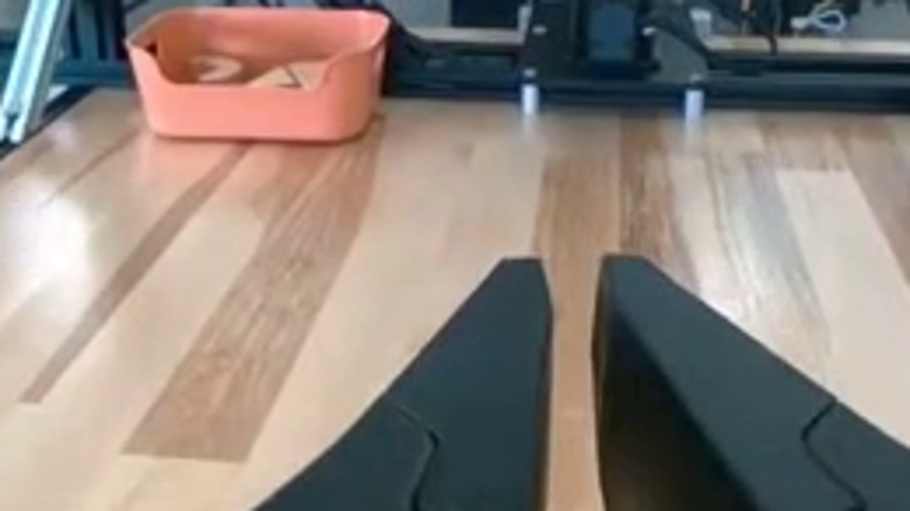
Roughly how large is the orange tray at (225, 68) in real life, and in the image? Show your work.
True size ≈ 14.8 cm
Edge pixels: (134, 75), (379, 75)
Size in pixels = 379 − 134 = 245 px
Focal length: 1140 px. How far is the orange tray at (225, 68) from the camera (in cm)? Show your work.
Depth = focal length × true size / size in pixels = 1140 × 14.8 / 245 = 68.9 cm
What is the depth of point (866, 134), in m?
0.708
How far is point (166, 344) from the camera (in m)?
0.473
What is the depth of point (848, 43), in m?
0.835
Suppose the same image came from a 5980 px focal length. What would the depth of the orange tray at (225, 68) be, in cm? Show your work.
Depth = focal length × true size / size in pixels = 5980 × 14.8 / 245 = 361.2 cm
